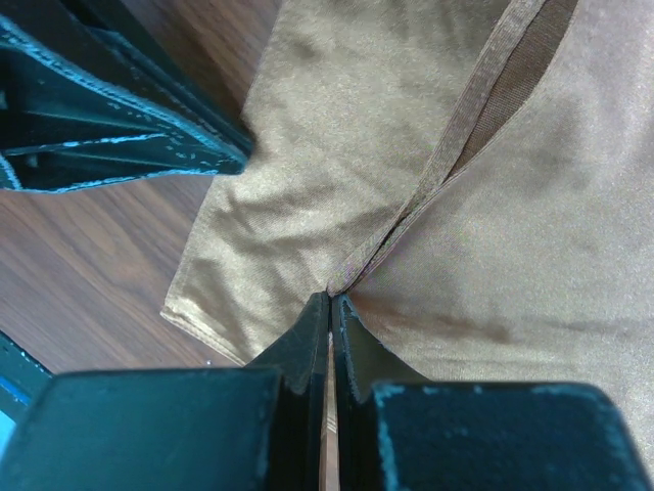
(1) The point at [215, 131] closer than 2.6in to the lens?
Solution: no
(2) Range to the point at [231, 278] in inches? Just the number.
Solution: 8.4
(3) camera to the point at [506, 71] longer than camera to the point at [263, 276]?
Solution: no
